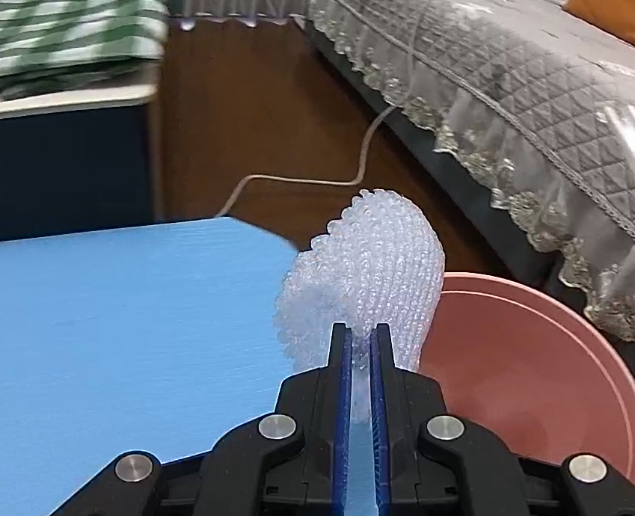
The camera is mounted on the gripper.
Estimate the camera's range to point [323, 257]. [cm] 15.2 cm
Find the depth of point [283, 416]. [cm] 8.0 cm
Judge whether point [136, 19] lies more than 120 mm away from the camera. yes
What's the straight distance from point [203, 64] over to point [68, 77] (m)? 1.318 m
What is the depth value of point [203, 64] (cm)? 142.5 cm
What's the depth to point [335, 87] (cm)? 137.9 cm
